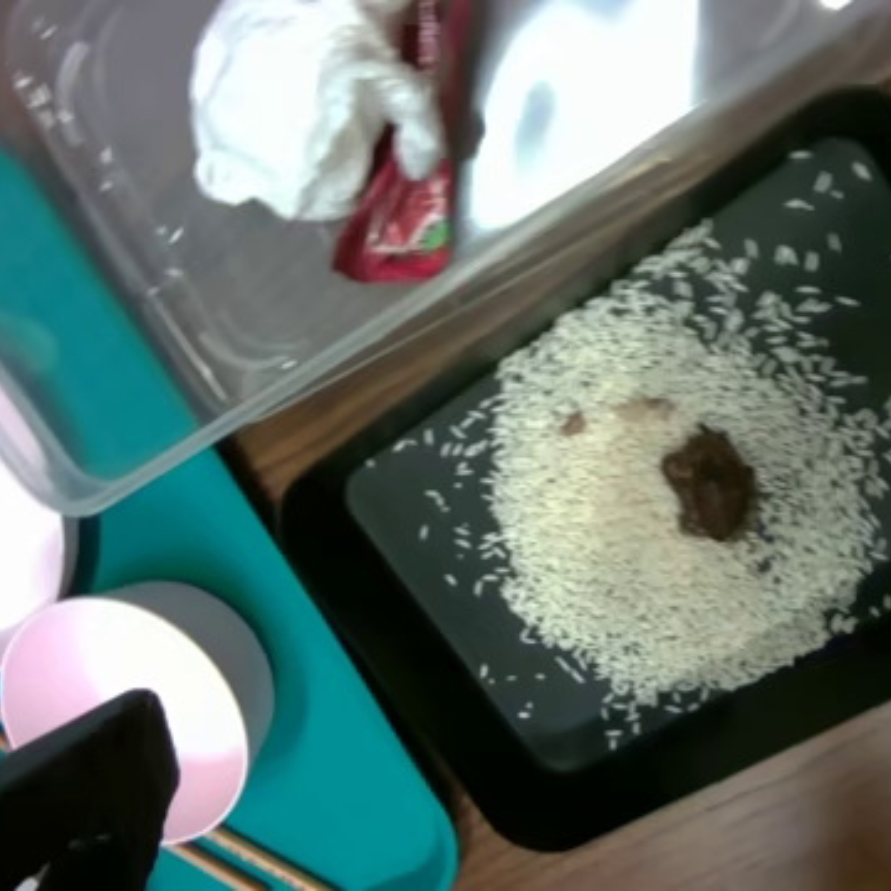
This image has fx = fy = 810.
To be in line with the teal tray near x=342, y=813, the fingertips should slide 0.105m left.
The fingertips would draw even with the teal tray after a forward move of 0.210m.
